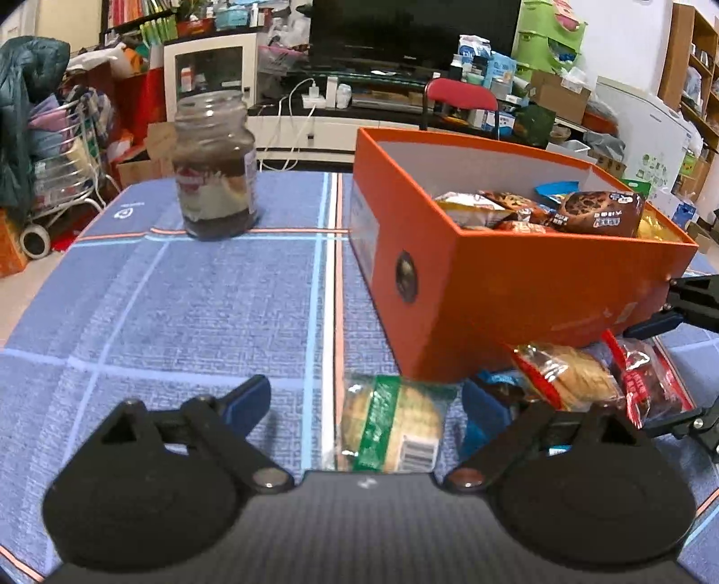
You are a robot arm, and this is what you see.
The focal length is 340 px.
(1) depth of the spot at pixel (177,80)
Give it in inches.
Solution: Around 45.5 inches.
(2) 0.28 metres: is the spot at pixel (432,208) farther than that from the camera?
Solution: Nope.
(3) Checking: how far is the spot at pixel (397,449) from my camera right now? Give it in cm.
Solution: Around 14.2 centimetres.
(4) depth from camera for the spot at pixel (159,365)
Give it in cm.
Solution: Around 18.0 centimetres.
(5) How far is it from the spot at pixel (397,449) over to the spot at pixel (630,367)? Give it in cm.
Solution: Around 17.1 centimetres.
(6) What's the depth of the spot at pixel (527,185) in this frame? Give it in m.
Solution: Around 0.305 metres.
